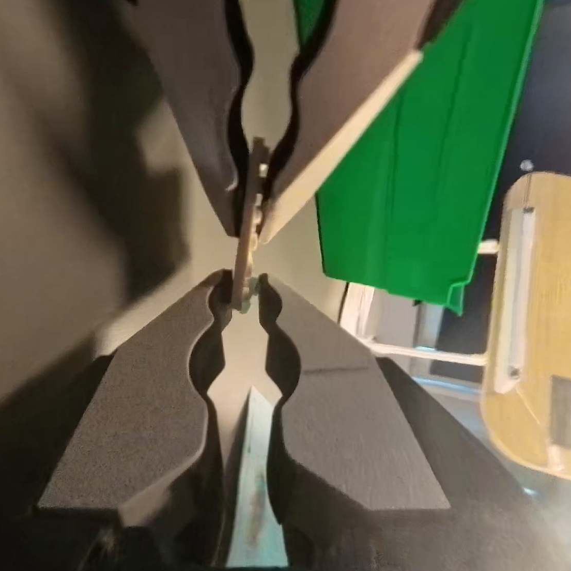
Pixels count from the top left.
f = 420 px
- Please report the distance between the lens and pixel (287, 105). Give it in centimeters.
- 22.0 cm.
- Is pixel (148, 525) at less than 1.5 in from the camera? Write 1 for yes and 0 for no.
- 0
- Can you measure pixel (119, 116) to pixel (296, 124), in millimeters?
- My estimate is 46 mm.
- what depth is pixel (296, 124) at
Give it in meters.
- Depth: 0.105 m.
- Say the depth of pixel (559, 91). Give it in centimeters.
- About 119.3 cm from the camera.
